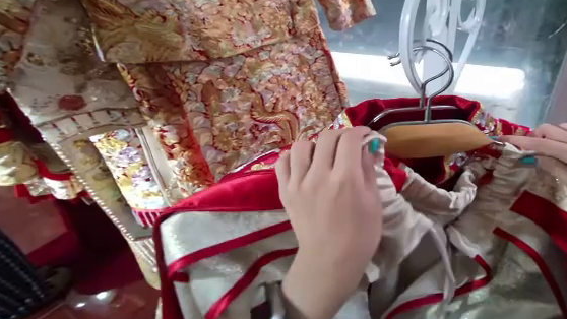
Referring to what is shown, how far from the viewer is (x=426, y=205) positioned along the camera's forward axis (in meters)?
0.30

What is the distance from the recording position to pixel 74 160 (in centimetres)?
67.3

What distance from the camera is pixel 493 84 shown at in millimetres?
953

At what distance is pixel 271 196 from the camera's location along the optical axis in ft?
0.92

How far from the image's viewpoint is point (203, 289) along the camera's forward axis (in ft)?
0.99

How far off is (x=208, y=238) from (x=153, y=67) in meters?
0.29

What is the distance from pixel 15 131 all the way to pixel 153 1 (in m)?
0.43

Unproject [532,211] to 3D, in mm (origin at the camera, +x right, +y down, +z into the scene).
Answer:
(252, 73, 311)

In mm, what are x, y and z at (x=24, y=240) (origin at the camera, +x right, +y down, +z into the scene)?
(-1233, 474, 2132)

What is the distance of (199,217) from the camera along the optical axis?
11.65 inches

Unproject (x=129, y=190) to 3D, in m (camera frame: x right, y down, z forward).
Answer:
(-0.265, 0.062, 0.704)

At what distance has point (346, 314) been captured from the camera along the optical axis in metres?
0.37

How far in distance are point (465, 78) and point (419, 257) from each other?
2.956 ft

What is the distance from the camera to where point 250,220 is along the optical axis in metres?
0.29

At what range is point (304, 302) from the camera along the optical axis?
0.24 m
